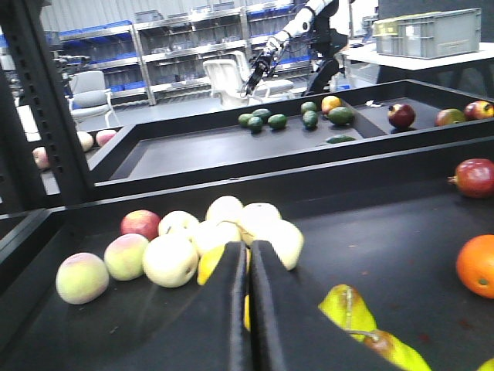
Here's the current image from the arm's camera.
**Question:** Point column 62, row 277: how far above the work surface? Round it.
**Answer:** Its height is 0.05 m.

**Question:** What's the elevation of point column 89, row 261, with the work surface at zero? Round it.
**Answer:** It's 0.06 m up.

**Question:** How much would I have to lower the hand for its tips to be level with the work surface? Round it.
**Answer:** I'd estimate 0.30 m.

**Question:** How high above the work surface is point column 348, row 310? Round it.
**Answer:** Its height is 0.08 m.

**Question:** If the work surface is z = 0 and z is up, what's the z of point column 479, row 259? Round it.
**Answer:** It's 0.06 m up.

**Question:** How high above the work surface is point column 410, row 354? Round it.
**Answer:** It's 0.07 m up.

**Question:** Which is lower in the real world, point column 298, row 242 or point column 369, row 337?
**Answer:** It's point column 298, row 242.

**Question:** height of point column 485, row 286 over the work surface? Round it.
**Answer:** Its height is 0.03 m.

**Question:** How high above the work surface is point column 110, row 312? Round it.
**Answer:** It's 0.00 m up.

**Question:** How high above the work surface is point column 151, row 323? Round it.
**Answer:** Its height is 0.00 m.

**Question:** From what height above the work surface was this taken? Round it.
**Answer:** It's 0.37 m up.

